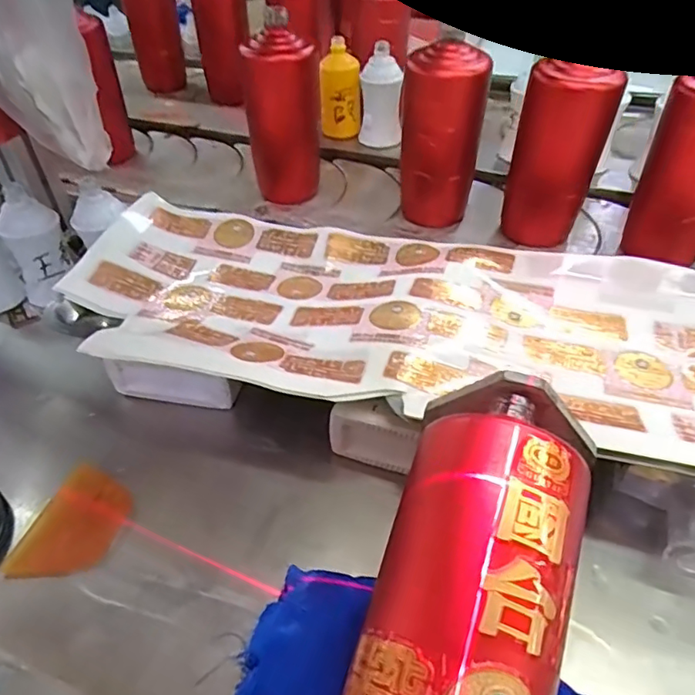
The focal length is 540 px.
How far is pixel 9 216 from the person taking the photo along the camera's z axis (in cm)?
49.8

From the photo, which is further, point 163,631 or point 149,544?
point 149,544

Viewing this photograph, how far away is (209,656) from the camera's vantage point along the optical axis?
0.300m

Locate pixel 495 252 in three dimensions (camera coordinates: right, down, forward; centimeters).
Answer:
(13.6, -8.7, 49.9)

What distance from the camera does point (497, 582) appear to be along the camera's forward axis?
0.208m

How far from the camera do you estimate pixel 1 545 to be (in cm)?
34.9

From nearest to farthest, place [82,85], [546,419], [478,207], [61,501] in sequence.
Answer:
[546,419] < [61,501] < [82,85] < [478,207]

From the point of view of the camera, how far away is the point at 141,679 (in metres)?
0.295

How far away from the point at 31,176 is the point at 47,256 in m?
0.082

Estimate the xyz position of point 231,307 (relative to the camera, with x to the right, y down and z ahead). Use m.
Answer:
(-0.100, -0.034, 0.467)

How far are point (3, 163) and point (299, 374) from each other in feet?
1.220

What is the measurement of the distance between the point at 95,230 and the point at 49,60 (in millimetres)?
148

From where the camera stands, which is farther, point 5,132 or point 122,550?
point 5,132

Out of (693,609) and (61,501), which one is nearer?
(693,609)

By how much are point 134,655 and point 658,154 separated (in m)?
0.579

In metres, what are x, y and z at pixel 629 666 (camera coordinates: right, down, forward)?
(0.158, 0.179, 0.298)

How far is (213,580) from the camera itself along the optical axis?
33.8cm

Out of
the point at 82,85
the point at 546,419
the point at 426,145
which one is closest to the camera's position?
the point at 546,419

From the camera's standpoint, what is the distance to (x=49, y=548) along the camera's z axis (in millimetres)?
347

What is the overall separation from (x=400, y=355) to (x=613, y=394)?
0.509 ft

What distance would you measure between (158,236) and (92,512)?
27.0cm

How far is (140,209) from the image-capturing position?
1.759ft

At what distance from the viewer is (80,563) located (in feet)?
1.125
